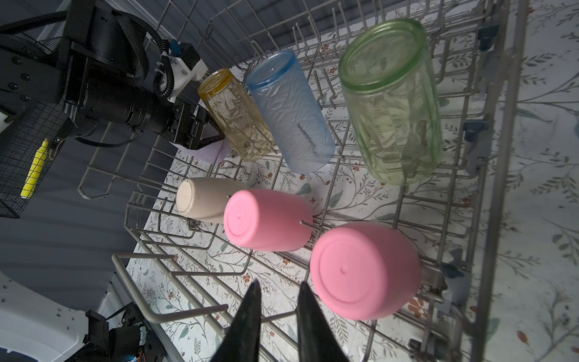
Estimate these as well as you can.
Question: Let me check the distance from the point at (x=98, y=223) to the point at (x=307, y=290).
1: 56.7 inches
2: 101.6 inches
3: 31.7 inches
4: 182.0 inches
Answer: 3: 31.7 inches

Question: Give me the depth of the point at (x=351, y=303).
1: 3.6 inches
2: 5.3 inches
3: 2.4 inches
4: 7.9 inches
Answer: 2: 5.3 inches

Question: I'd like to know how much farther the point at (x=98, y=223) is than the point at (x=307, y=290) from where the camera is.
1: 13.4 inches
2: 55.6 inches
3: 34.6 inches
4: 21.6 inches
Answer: 4: 21.6 inches

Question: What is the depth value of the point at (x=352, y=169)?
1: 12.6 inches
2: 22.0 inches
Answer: 1: 12.6 inches

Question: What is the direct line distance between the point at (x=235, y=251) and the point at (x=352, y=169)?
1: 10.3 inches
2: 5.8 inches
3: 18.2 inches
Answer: 1: 10.3 inches

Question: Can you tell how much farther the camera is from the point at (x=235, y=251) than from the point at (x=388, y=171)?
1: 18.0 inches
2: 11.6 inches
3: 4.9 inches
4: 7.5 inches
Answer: 4: 7.5 inches

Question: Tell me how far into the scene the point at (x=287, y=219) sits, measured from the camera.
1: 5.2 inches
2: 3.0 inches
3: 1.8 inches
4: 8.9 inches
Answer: 4: 8.9 inches

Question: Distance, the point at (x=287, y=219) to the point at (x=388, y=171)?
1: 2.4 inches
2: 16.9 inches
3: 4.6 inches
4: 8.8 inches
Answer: 3: 4.6 inches

